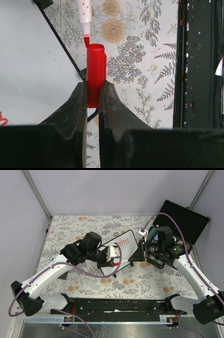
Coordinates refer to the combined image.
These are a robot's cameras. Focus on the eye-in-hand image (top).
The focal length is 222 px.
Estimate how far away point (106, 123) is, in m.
0.079
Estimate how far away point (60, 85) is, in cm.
32.8
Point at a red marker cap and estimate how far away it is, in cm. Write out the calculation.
Position in the image: (95, 65)
Opposite edges: (95, 43), (98, 106)
Size in the image = √((98 − 95)² + (106 − 43)²) = 63 px
Actual size ≈ 3.8 cm
Depth = focal length × actual size ÷ size in the image = 222 × 3.8 ÷ 63 = 13.4 cm
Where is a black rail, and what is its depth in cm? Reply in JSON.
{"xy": [216, 37], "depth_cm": 37.2}
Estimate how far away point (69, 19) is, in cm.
38.9
